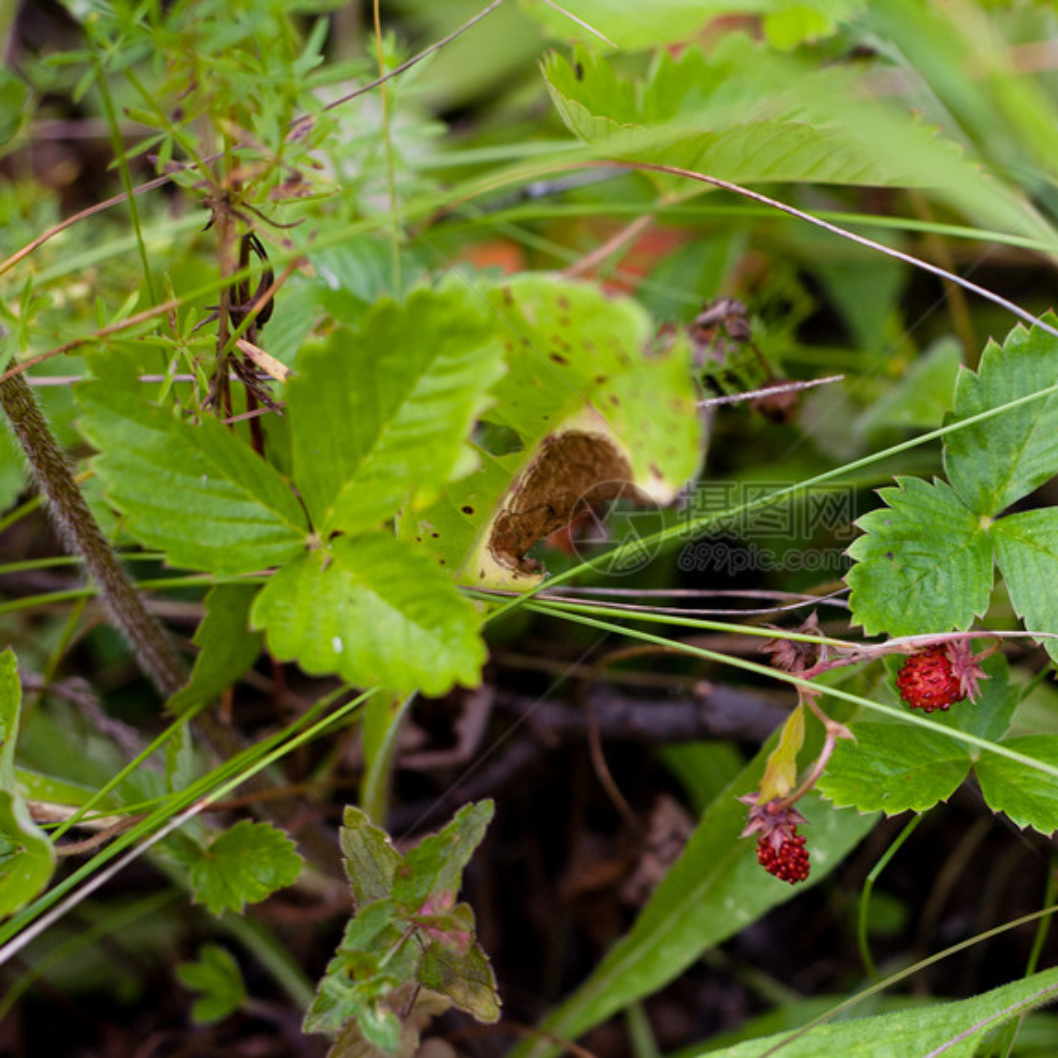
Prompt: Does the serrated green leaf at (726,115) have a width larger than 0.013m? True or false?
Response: True.

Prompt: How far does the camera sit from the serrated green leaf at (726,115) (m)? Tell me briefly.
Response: The range from the camera to the serrated green leaf at (726,115) is 0.215m.

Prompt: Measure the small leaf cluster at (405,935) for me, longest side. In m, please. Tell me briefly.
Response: A ruler laid along the small leaf cluster at (405,935) would read about 0.040m.

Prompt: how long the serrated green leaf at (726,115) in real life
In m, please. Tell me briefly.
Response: The real-world length of the serrated green leaf at (726,115) comes to approximately 0.071m.

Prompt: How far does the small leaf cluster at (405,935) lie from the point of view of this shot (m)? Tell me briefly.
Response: The small leaf cluster at (405,935) appears at a camera distance of 0.204m.

